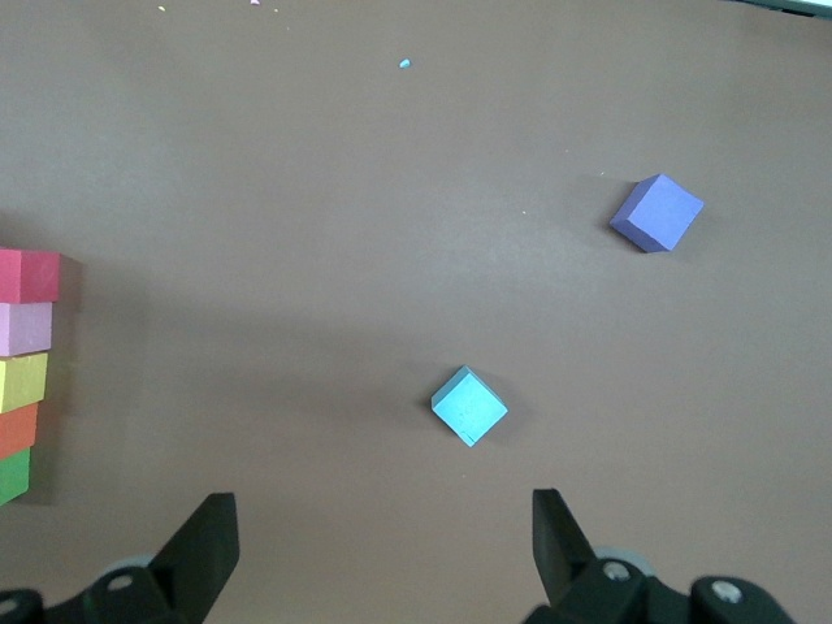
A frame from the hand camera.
If my eyes are on the light blue block located at (466, 403) and I'm where the camera is, should I glance right or left to spot the purple block located at (24, 321)?
A. left B. right
Answer:
A
If a tool must reach the light blue block located at (466, 403) from the side not facing the purple block located at (24, 321), is that left or right, from the camera's view?
A. right B. left
Answer:
A
